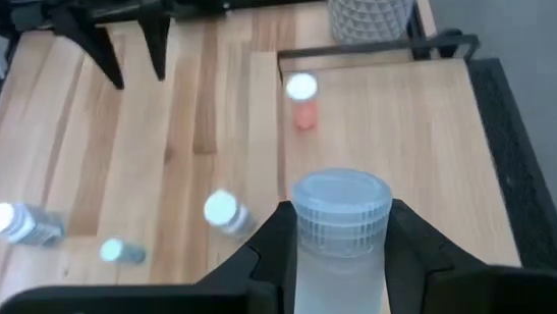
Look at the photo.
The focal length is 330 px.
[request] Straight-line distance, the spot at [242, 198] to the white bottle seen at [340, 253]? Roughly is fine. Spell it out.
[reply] forty centimetres
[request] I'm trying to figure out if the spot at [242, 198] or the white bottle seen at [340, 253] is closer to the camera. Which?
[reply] the white bottle seen at [340, 253]
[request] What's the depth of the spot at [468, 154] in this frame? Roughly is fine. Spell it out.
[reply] thirty-one centimetres
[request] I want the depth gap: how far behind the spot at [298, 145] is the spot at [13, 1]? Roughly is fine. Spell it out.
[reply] twenty-eight centimetres
